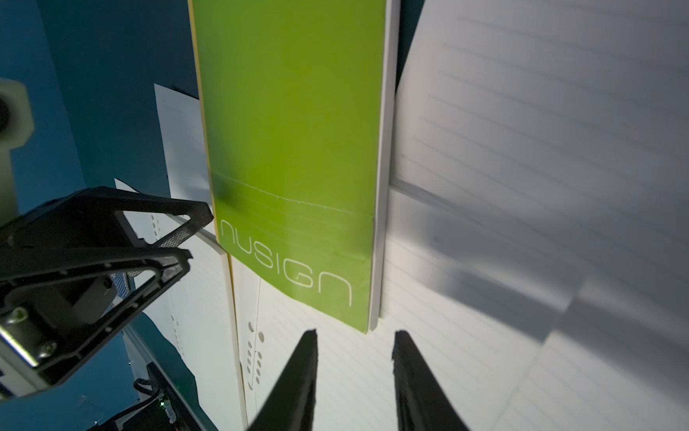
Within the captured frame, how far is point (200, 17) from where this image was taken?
15.0 cm

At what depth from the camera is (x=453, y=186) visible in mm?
98

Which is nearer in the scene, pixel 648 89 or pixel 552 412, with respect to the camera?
pixel 648 89

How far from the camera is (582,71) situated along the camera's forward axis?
7.0 centimetres

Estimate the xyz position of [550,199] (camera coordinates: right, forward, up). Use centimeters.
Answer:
(6.5, 8.1, 0.5)

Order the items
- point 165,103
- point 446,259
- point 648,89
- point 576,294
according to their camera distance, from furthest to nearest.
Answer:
point 165,103 > point 446,259 > point 576,294 > point 648,89

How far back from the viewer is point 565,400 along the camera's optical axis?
0.307 feet

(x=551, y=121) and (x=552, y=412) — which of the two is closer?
(x=551, y=121)

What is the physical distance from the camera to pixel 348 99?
0.351ft

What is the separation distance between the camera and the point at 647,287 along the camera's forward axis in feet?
0.240

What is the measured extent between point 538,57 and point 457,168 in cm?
3.7

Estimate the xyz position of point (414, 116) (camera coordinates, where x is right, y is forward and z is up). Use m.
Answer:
(0.027, 0.101, 0.036)

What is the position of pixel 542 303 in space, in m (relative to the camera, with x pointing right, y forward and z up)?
(0.067, 0.090, -0.028)

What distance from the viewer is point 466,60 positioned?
86 mm

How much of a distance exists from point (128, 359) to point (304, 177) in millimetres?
868

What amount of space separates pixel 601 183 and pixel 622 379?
5.8cm

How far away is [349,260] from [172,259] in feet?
0.323

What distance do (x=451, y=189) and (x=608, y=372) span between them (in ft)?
0.236

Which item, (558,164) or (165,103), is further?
(165,103)

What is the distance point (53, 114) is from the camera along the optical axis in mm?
482

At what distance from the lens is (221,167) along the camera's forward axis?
17.4 centimetres

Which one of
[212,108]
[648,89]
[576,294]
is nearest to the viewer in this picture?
[648,89]

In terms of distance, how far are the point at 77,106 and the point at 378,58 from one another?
0.565 metres
